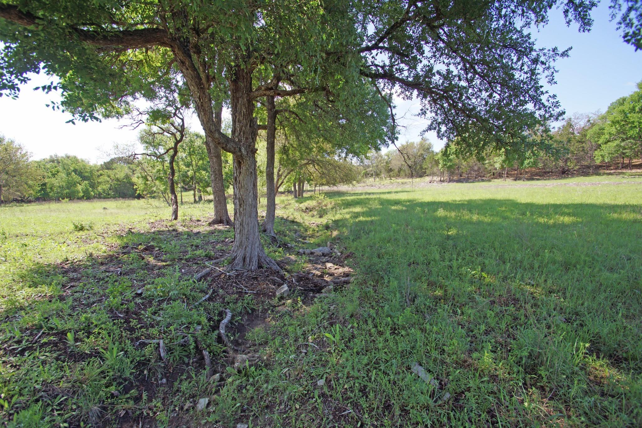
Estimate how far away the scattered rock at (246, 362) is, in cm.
257.0
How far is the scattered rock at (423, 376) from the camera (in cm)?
223.3
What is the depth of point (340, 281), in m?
4.59
